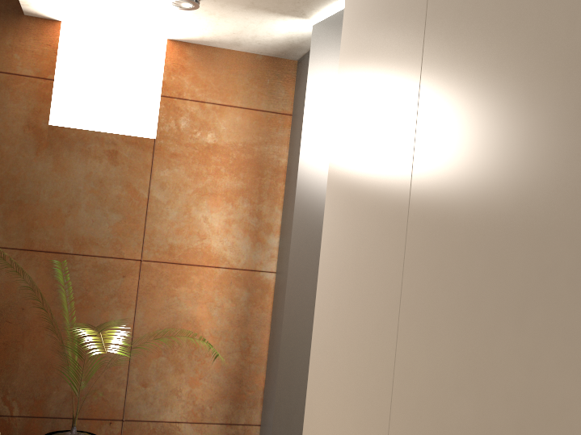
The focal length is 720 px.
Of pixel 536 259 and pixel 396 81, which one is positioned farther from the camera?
pixel 396 81

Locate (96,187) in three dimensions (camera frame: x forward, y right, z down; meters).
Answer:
(4.10, -1.11, -0.17)

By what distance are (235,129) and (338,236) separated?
75.4 inches

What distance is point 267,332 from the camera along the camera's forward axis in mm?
4340

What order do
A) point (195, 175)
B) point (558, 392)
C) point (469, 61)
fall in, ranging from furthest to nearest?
point (195, 175), point (469, 61), point (558, 392)

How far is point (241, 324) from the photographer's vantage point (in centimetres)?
430

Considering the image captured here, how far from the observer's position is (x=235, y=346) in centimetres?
429

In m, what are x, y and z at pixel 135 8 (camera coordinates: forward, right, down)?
(3.70, -0.81, -1.09)

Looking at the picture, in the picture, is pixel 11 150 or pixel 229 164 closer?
pixel 11 150

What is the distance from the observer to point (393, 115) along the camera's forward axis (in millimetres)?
2181

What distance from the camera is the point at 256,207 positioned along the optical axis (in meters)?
4.33

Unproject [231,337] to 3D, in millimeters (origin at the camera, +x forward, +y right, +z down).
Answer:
(4285, -351, 716)

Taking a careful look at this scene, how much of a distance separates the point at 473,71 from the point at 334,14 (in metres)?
1.79

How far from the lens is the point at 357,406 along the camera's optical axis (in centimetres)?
221

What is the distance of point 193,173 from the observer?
4242 mm

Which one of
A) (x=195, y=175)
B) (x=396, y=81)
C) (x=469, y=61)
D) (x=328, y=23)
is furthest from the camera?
(x=195, y=175)

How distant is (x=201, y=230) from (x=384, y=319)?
2319 millimetres

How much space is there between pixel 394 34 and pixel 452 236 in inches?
31.8

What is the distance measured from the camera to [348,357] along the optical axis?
233 cm

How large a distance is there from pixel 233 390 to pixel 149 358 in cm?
53

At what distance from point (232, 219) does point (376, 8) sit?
211cm

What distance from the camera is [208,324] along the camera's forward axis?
167 inches

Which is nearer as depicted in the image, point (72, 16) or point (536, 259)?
point (536, 259)
